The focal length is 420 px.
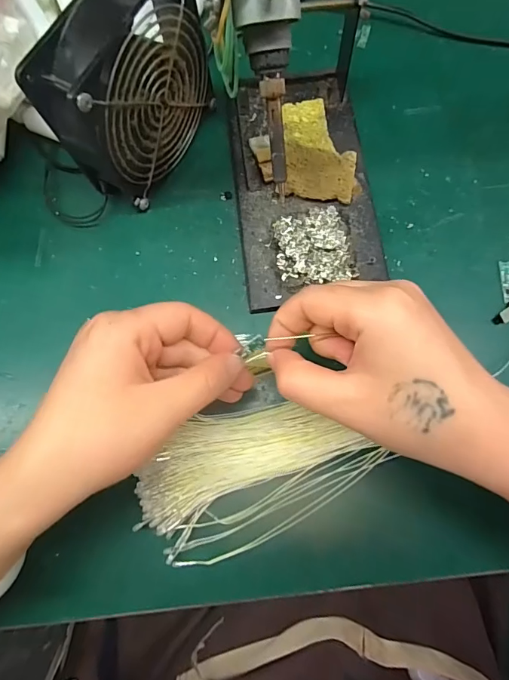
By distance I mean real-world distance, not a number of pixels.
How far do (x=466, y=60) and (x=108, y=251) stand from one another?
1.101 ft

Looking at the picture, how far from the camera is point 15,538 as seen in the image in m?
0.18

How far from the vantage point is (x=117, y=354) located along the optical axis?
0.19 meters

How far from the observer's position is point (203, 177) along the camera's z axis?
325 millimetres

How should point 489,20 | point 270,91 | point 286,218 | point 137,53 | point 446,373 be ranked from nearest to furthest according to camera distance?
point 446,373 → point 270,91 → point 137,53 → point 286,218 → point 489,20

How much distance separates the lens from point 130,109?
0.24 meters

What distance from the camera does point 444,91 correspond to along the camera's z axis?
32.8 centimetres

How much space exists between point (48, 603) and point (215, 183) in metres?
0.30

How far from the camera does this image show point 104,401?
186 millimetres

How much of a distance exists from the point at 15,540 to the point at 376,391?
166mm

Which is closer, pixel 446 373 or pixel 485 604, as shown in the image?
pixel 446 373

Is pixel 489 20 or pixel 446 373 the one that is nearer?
pixel 446 373

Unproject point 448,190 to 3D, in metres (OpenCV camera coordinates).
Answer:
(0.150, -0.116, 0.313)

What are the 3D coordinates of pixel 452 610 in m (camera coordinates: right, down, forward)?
(0.178, 0.240, 0.394)

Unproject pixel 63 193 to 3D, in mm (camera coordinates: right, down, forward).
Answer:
(-152, -117, 329)

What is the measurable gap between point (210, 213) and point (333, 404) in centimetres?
19.1

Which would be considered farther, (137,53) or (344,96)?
(344,96)

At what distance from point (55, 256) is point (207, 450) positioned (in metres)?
0.19

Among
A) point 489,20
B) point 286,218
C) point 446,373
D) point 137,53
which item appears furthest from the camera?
point 489,20

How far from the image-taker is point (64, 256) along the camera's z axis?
0.32 metres

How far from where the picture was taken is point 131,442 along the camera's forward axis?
18.8cm

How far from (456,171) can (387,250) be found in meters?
0.09

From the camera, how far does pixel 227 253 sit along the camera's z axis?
1.025 feet
